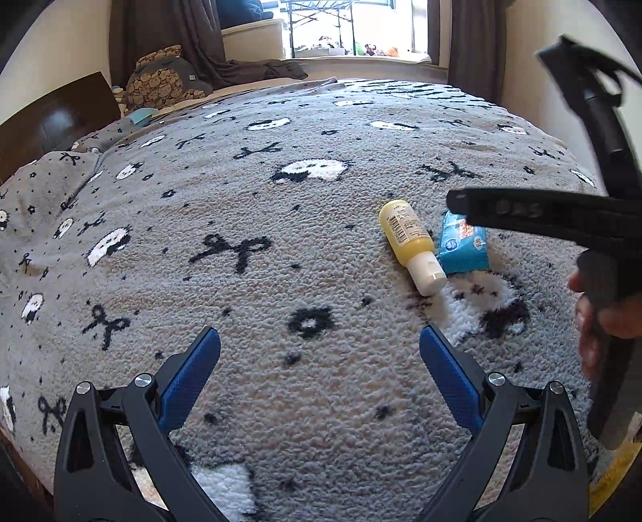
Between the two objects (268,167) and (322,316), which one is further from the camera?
(268,167)

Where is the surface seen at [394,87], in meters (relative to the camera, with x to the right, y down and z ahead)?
(0.297, -0.702, 0.806)

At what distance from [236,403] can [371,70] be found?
5.561ft

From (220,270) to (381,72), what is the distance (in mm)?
1618

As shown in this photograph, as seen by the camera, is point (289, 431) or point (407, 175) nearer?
point (289, 431)

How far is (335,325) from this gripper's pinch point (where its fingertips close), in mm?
30

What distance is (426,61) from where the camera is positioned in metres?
1.11

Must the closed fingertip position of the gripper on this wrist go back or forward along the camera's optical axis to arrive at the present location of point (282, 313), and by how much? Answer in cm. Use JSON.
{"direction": "forward", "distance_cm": 3.8}

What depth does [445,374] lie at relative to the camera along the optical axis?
8.2 cm

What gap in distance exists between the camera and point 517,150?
35.6 centimetres

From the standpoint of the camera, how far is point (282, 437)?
0.360ft

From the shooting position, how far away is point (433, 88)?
82.7 centimetres

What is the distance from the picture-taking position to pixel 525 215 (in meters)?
0.09

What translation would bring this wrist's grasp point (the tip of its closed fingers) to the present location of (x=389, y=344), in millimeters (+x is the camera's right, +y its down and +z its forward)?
(42, 19, 15)

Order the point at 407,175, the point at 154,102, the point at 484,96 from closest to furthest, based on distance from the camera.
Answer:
the point at 407,175 < the point at 154,102 < the point at 484,96

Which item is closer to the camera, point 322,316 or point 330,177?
point 322,316

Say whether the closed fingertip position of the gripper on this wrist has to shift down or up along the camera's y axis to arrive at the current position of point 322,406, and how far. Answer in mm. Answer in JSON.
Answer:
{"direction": "down", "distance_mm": 49}

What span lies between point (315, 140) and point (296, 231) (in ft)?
0.72

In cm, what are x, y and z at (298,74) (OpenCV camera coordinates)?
(-13.4, -106.7, 113.8)

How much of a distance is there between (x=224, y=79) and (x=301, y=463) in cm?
160.9

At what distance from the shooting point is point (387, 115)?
45.6 cm

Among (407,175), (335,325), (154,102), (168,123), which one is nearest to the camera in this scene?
(335,325)

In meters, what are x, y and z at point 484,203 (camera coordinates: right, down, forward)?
(0.084, -0.029, 0.106)

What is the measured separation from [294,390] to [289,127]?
0.45m

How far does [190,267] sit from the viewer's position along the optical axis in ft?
0.68

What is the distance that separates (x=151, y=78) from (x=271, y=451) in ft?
5.43

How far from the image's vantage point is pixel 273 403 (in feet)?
0.41
